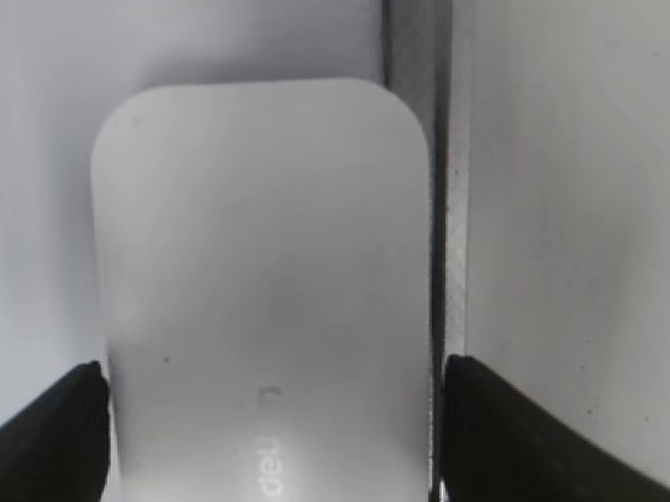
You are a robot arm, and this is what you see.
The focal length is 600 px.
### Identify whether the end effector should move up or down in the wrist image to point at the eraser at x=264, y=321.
Move the hand up.

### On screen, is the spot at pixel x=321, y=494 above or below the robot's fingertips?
In the picture, the spot at pixel x=321, y=494 is below the robot's fingertips.

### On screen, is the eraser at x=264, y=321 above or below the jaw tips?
The eraser at x=264, y=321 appears above the jaw tips in the picture.

